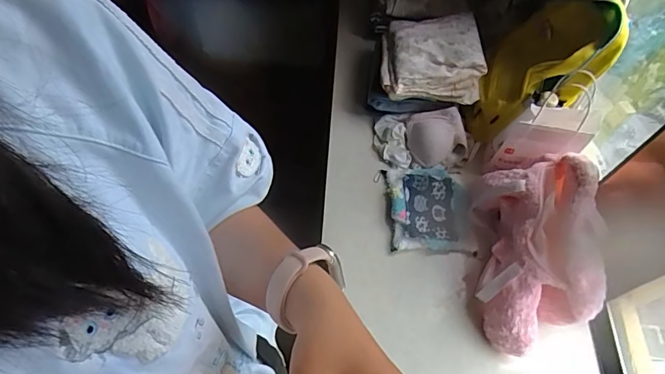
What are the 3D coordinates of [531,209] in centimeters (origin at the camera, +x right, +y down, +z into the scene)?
(41.0, 4.7, 91.7)

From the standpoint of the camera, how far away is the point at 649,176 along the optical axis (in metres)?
0.91

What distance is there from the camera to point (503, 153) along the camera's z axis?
107.3cm

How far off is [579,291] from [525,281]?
0.09 meters

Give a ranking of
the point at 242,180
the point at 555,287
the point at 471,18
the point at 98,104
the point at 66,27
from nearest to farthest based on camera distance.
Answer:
the point at 66,27 → the point at 98,104 → the point at 242,180 → the point at 555,287 → the point at 471,18

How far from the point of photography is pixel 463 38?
1131 millimetres

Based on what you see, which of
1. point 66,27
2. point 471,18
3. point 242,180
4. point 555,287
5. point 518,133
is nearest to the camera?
point 66,27

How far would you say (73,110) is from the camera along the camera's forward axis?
0.21m

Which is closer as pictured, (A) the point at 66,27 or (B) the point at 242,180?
(A) the point at 66,27

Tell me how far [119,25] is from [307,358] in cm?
20.7

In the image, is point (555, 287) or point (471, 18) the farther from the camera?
point (471, 18)

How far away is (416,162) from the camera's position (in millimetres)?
1140

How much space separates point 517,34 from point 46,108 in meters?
1.28

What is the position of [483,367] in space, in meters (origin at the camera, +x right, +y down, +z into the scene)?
(0.306, 0.366, 0.902)

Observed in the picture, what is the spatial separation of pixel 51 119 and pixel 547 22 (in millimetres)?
1189

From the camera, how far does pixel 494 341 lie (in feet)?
2.95

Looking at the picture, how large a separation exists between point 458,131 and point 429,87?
13.6 cm

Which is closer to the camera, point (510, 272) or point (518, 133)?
point (510, 272)

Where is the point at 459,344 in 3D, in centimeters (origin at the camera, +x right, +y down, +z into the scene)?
(26.4, 32.5, 92.1)

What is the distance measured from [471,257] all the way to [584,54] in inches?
19.62

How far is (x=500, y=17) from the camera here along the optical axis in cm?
138.8

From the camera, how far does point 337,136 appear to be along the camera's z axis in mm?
1244

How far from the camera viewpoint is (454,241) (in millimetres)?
1019
